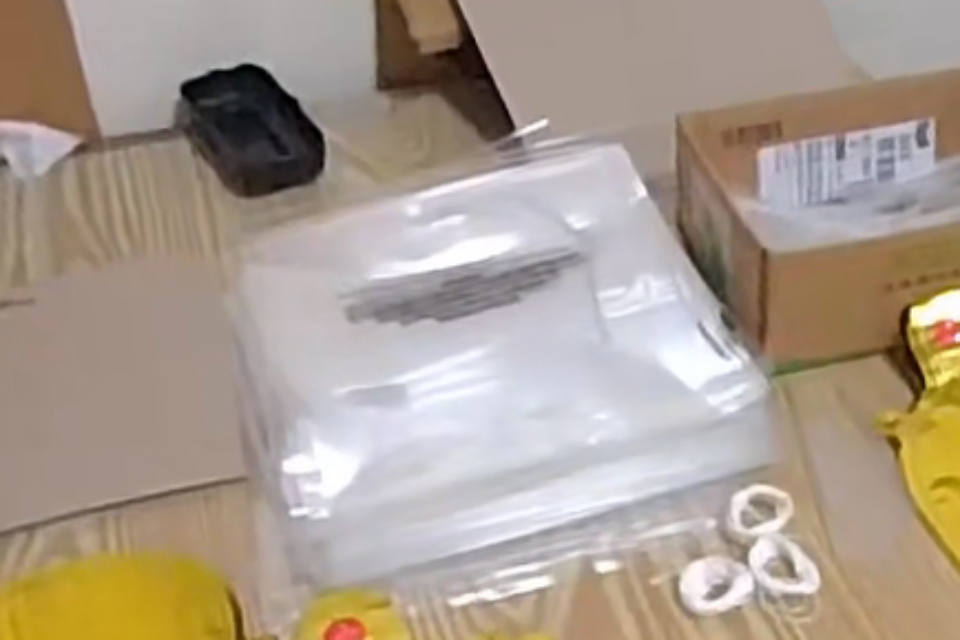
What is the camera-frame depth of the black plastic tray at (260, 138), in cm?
75.0
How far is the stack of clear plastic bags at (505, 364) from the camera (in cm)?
62.8
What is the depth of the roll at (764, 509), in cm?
53.9
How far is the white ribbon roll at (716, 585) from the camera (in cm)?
51.3
